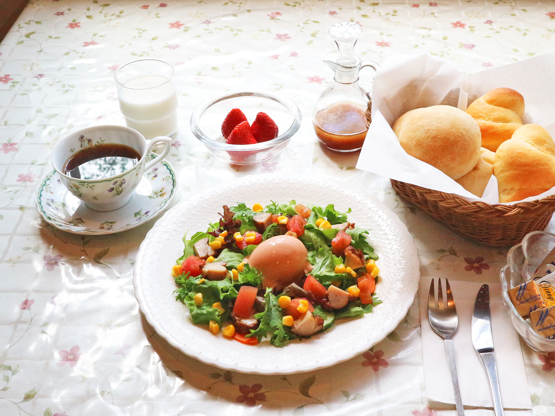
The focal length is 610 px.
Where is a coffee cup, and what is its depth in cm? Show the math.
Location: (114, 183)
Edge pixels: (59, 174), (168, 150)
Apparent size = sqrt((168 - 59)^2 + (174 - 150)^2) = 112 px
Physical size: about 12.1 cm
Distance = focal length * physical size / apparent size = 610 * 12.1 / 112 = 65.9 cm
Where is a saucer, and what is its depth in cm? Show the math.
Location: (110, 220)
Edge pixels: (37, 211), (172, 195)
Apparent size = sqrt((172 - 37)^2 + (211 - 195)^2) = 136 px
Physical size: about 15.0 cm
Distance = focal length * physical size / apparent size = 610 * 15.0 / 136 = 67.3 cm
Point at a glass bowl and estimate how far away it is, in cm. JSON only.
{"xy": [529, 265], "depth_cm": 60.2}
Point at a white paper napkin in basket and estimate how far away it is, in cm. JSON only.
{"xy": [460, 92], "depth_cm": 74.0}
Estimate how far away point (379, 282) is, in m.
0.590
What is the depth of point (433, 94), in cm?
74.4
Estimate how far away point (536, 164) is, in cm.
61.3
